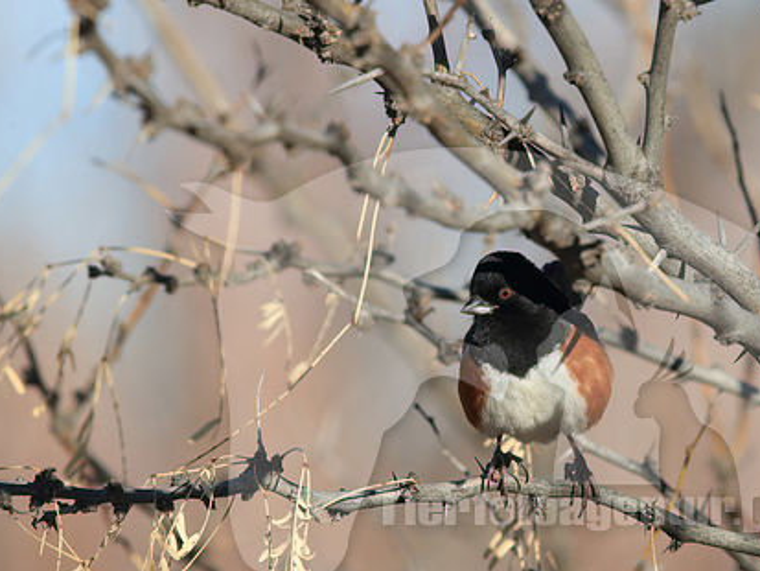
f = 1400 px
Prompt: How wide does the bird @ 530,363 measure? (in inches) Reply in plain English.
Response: Somewhere near 2.9 inches.

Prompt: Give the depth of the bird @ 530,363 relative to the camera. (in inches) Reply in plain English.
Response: Approximately 27.5 inches.

